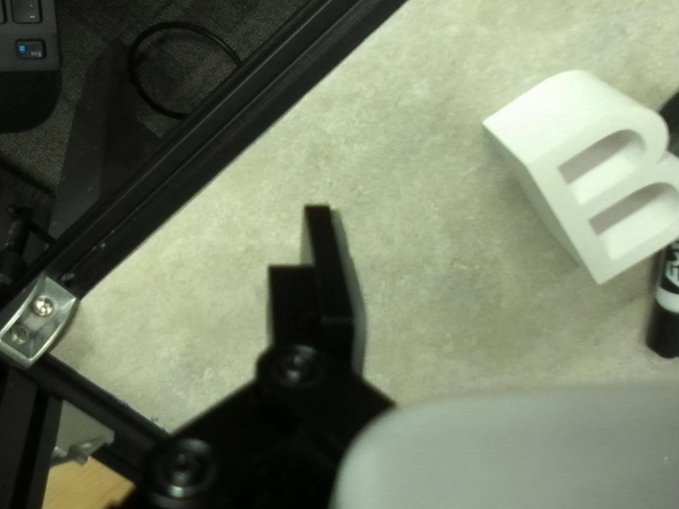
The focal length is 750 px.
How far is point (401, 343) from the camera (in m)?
0.335
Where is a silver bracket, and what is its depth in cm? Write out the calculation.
Pixel: (41, 310)
Endpoints: (6, 356), (62, 286)
Apparent size = sqrt((62 - 6)**2 + (356 - 286)**2) = 90 px
Actual size ~ 3.8 cm
Distance from the camera = focal length * actual size / apparent size = 750 * 3.8 / 90 = 31.7 cm
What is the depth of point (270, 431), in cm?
10.3
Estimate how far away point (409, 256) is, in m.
0.313
